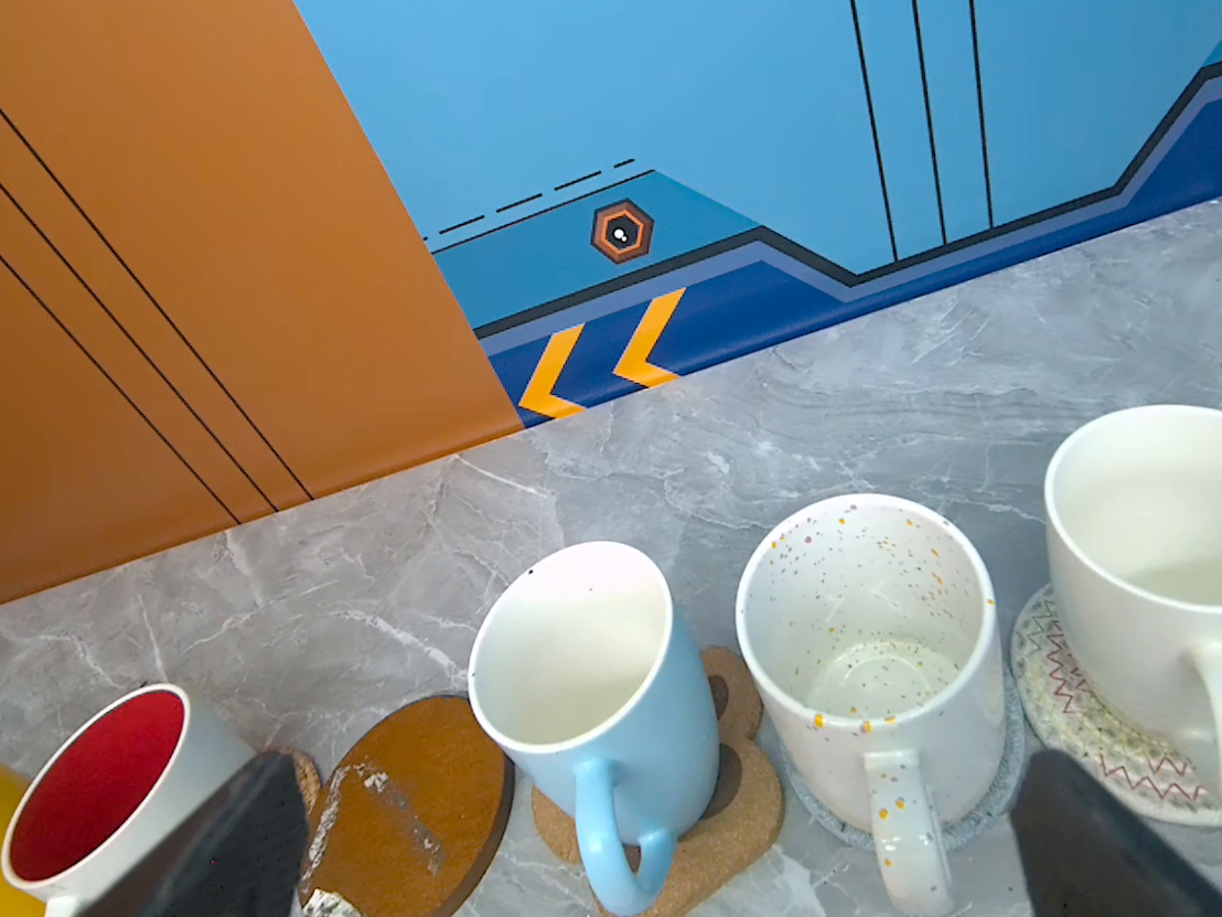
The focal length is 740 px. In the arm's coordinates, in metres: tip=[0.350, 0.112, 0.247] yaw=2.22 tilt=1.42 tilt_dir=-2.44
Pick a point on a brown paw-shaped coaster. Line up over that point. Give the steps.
Brown paw-shaped coaster: at (725, 860)
Spot straight below the gripper: below the image
Gap right in the image ≈ -0.057 m
Gap up in the image ≈ 0.091 m
Image right, in the arm's axes = (cos(yaw), sin(yaw)) = (cos(2.22), sin(2.22)) = (-0.605, 0.797)
Image up, in the arm's axes = (-sin(yaw), cos(yaw)) = (-0.797, -0.605)
Move = gap right × image right + gap up × image up = -0.057 × (-0.605, 0.797) + 0.091 × (-0.797, -0.605) = (-0.038, -0.100) m
Goal = tip + move = (0.350, 0.112) + (-0.038, -0.100) = (0.312, 0.012) m
Length of the move = √((-0.038)² + (-0.100)²) = 0.107 m
Already lined up (within 0.02 m)? 0.107 ≥ 0.02, so no
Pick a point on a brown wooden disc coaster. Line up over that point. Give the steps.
Brown wooden disc coaster: at (415, 813)
Spot straight below the gripper: below the image
Gap right in the image ≈ -0.208 m
Gap up in the image ≈ 0.129 m
Image right, in the arm's axes = (cos(yaw), sin(yaw)) = (cos(2.22), sin(2.22)) = (-0.605, 0.797)
Image up, in the arm's axes = (-sin(yaw), cos(yaw)) = (-0.797, -0.605)
Move = gap right × image right + gap up × image up = -0.208 × (-0.605, 0.797) + 0.129 × (-0.797, -0.605) = (0.023, -0.244) m
Goal = tip + move = (0.350, 0.112) + (0.023, -0.244) = (0.373, -0.132) m
Length of the move = √(0.023² + (-0.244)²) = 0.245 m
Already lined up (within 0.02 m)? 0.245 ≥ 0.02, so no
